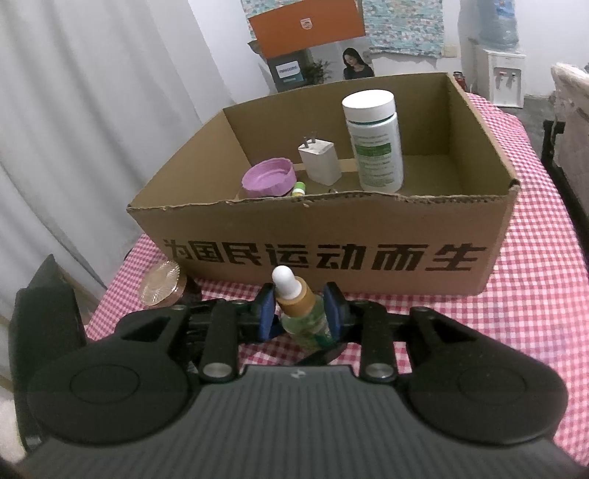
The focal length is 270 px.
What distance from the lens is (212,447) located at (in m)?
0.034

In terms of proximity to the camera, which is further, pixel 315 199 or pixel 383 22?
pixel 383 22

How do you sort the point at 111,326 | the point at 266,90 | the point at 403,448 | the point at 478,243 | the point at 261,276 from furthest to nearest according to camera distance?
the point at 266,90 → the point at 111,326 → the point at 261,276 → the point at 478,243 → the point at 403,448

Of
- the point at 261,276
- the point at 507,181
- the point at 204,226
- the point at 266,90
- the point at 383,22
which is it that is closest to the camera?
the point at 507,181

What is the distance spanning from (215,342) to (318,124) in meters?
0.326

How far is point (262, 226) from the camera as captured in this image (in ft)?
0.595

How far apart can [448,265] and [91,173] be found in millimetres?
1337

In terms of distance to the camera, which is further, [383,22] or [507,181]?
[383,22]

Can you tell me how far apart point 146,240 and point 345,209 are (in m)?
0.362

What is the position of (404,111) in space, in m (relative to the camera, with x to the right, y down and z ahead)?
(0.128, -0.139, 0.296)

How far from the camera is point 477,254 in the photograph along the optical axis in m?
0.147

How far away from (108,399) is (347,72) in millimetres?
1242

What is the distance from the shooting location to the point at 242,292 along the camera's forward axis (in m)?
0.261

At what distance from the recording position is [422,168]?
0.311 meters

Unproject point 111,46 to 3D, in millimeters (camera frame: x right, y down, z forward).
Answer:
(-902, -866, 877)

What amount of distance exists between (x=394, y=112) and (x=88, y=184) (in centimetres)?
126.2

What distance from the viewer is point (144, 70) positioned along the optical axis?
3.565 feet

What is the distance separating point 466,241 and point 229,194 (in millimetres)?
313

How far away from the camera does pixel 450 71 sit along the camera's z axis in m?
1.376

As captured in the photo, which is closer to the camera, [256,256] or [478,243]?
[478,243]

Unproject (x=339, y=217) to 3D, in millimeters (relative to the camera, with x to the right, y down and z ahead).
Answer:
(23, -5, 156)

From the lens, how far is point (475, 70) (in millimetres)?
1278

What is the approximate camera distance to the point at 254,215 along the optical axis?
0.574ft
